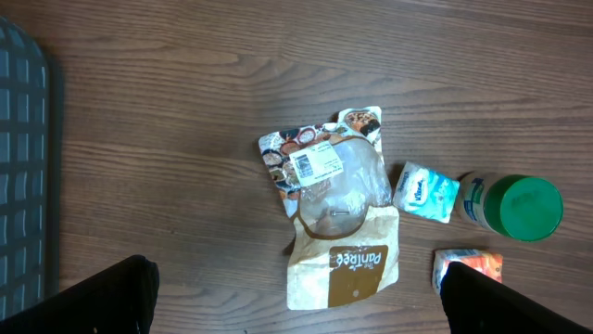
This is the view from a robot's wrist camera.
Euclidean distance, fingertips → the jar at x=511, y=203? About 29.0 cm.
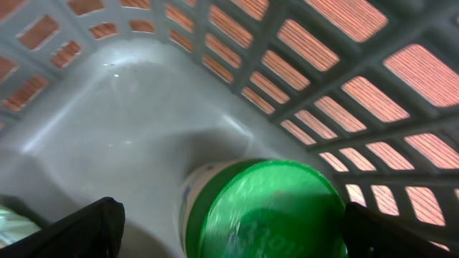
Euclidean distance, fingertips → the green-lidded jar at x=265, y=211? About 1.7 cm.
